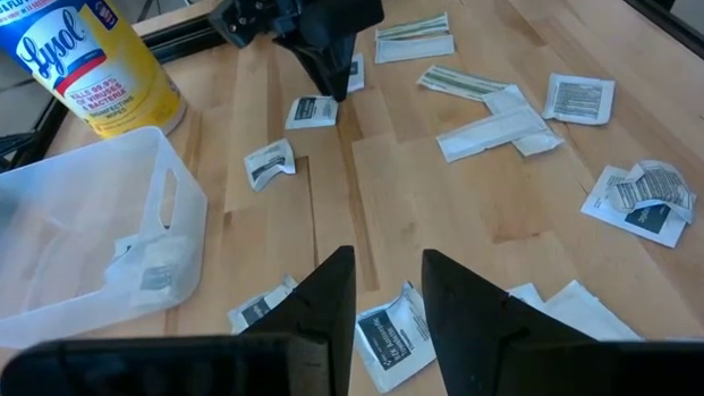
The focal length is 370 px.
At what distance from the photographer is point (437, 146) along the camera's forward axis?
332 mm

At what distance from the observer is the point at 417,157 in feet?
1.084

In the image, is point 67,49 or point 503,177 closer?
point 503,177

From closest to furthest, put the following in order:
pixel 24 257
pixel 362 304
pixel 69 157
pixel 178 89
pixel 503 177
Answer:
pixel 362 304 < pixel 503 177 < pixel 69 157 < pixel 24 257 < pixel 178 89

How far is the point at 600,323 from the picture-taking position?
21.6cm

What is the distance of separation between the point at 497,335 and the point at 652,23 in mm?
442

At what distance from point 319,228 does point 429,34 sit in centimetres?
27.8

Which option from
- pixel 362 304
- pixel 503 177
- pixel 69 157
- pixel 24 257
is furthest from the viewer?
pixel 24 257

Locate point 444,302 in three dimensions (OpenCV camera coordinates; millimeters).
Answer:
(21, 24, 84)

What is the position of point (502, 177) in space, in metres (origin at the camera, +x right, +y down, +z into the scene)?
(0.122, -0.017, 0.296)

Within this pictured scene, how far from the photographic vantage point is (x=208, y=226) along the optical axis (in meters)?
0.346

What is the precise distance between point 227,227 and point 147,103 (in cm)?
19.5

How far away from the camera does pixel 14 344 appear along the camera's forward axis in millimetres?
299

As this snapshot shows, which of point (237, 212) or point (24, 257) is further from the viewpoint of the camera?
point (24, 257)

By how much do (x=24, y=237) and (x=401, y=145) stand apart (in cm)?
41.0

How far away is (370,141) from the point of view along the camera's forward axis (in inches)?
14.05

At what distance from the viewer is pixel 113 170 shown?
1.142ft

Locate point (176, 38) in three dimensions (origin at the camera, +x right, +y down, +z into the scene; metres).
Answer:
(-0.275, -0.250, 0.577)

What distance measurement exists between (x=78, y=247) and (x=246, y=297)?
0.210 meters

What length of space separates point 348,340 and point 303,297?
23 mm

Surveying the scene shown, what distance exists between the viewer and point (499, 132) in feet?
1.055

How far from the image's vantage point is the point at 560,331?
0.061 metres

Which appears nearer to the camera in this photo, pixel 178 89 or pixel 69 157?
pixel 69 157
